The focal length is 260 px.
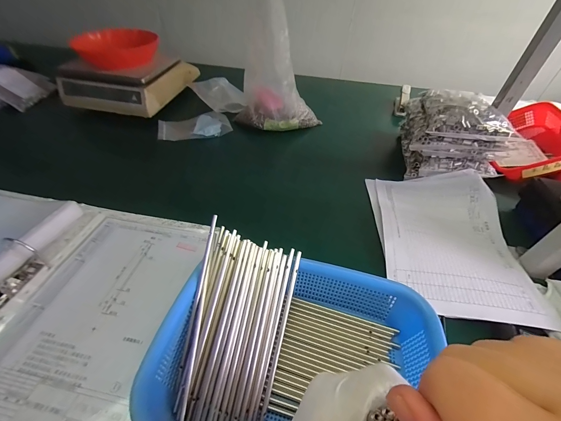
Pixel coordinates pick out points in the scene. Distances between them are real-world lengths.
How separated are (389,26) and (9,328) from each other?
1742mm

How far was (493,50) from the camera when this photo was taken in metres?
1.344

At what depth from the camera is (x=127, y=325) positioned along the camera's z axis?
0.326 meters

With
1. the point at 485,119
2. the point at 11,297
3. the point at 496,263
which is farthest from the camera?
the point at 485,119

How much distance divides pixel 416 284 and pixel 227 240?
11.21 inches

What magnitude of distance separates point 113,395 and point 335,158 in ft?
2.092

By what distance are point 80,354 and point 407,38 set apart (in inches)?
70.40

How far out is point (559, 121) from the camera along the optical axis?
1.850 feet

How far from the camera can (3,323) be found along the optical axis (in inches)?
12.30

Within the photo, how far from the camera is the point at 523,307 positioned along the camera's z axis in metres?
0.352

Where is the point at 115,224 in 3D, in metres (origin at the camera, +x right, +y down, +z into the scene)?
(-0.278, 0.023, 0.439)

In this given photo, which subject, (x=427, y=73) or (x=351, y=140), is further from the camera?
(x=427, y=73)

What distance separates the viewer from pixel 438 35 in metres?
1.378

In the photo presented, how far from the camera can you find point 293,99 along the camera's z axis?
64.8 centimetres

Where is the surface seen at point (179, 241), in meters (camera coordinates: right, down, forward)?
(-0.163, 0.050, 0.423)

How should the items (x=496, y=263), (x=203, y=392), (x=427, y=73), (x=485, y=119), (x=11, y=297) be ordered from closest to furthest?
(x=203, y=392), (x=11, y=297), (x=496, y=263), (x=485, y=119), (x=427, y=73)

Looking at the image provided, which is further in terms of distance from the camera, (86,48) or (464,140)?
(86,48)

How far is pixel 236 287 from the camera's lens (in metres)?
0.314

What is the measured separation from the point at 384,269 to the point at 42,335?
18.15 inches

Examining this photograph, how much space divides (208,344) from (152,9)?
1.342 metres

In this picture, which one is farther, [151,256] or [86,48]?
[86,48]

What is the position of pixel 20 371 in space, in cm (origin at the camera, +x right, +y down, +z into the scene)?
(-28.4, 17.5, 28.6)

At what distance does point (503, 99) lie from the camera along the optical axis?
520mm
